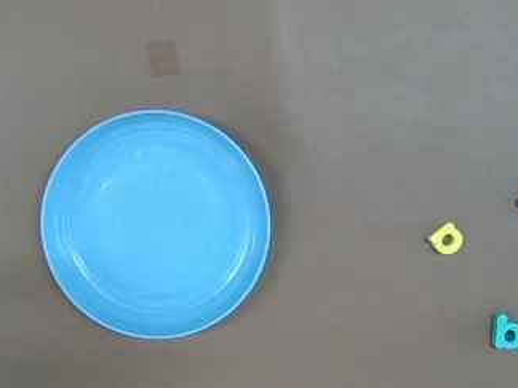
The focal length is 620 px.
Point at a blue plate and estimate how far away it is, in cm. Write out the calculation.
Pixel: (157, 224)
Edge pixels: (40, 224), (269, 224)
Apparent size = 269 − 40 = 229 px
True size ≈ 19.6 cm
Depth = focal length × true size ÷ apparent size = 620 × 19.6 ÷ 229 = 53.1 cm
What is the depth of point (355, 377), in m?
0.569
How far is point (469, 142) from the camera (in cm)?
53.8
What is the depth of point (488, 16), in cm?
52.3
